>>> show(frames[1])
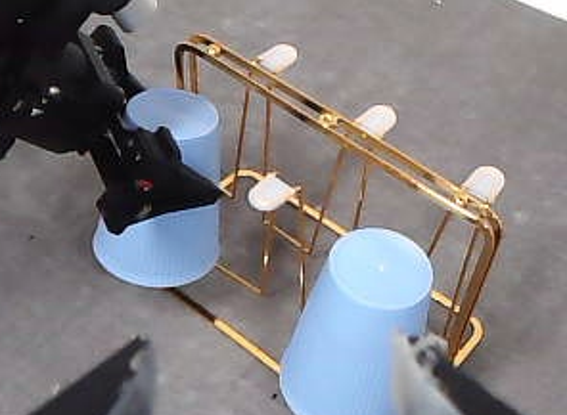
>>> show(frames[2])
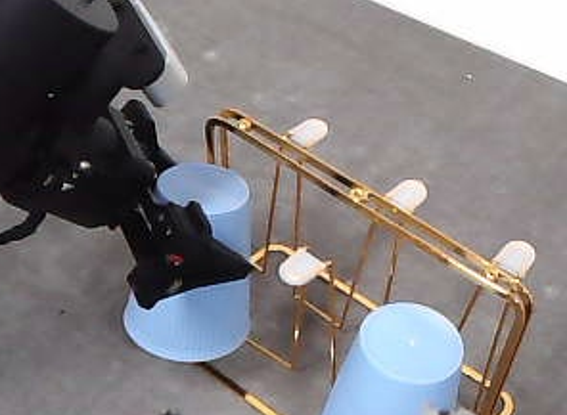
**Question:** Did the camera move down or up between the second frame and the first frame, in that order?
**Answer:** Down.

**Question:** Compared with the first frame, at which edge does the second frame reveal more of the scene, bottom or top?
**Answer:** Top.

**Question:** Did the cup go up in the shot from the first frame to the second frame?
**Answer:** No.

